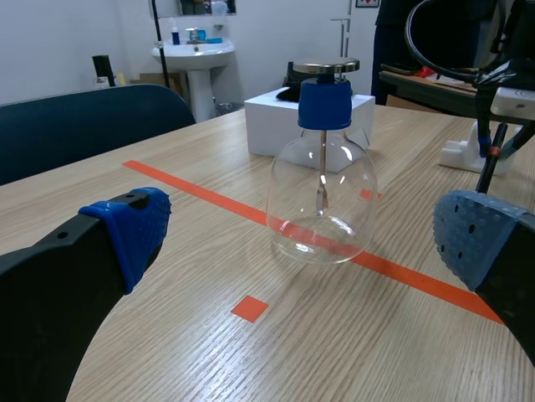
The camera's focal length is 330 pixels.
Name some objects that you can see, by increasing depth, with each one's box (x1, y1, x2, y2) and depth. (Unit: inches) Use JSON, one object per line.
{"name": "orange tape square", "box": [231, 296, 268, 322], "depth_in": 9.2}
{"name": "clear glass jar", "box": [267, 130, 377, 264], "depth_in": 9.4}
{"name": "orange tape strip", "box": [124, 161, 502, 323], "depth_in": 9.5}
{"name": "white plastic bracket", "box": [439, 122, 516, 175], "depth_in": 17.0}
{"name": "white box", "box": [245, 88, 374, 156], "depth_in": 18.0}
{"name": "dark blue chair", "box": [0, 85, 196, 185], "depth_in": 20.0}
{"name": "white sink", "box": [152, 40, 235, 122], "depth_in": 83.2}
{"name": "blue bottle", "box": [171, 27, 181, 45], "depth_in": 87.8}
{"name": "metal faucet", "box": [186, 28, 206, 44], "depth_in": 89.1}
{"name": "cardboard box", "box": [130, 72, 190, 106], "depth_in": 90.5}

